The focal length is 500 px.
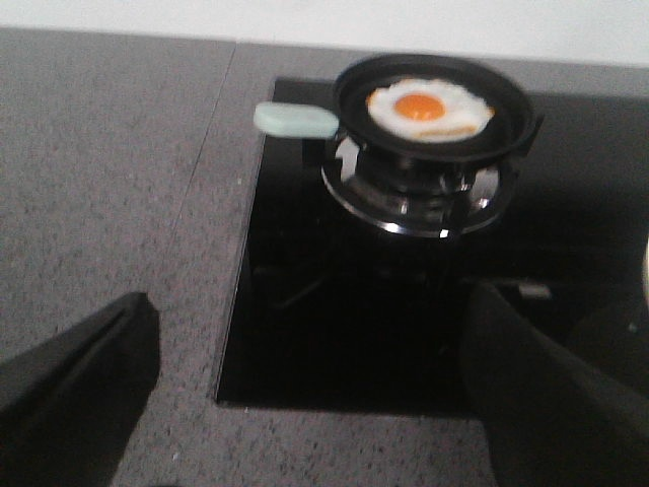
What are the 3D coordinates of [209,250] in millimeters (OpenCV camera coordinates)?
(-92, 23, 395)

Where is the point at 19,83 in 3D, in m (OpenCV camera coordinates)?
(-0.336, -0.151, 0.551)

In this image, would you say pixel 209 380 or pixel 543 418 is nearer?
pixel 543 418

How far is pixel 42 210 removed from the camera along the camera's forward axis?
0.416m

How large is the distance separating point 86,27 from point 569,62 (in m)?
0.633

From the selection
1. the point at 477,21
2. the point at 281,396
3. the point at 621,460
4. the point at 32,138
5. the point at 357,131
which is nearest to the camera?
the point at 621,460

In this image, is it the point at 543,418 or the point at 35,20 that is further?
the point at 35,20

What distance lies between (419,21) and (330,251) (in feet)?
1.263

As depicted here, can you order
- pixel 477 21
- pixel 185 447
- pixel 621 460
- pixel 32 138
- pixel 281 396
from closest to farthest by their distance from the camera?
pixel 621 460
pixel 185 447
pixel 281 396
pixel 32 138
pixel 477 21

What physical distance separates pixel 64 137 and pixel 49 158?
0.108ft

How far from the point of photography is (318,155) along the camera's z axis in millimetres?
440

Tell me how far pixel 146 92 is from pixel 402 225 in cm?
33.1

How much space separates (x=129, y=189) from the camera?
0.440m

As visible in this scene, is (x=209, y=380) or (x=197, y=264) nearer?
(x=209, y=380)

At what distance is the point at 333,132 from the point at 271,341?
15.2 cm

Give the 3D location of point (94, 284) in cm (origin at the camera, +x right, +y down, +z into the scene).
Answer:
(-16.9, 4.7, 36.7)

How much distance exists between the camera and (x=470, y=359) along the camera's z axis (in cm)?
10.7

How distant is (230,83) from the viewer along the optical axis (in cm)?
57.5

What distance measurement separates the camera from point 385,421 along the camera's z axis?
1.003 ft

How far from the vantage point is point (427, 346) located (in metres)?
0.340

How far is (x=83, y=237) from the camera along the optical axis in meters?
0.398

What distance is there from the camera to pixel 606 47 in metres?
0.655

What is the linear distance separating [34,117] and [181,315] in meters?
0.301
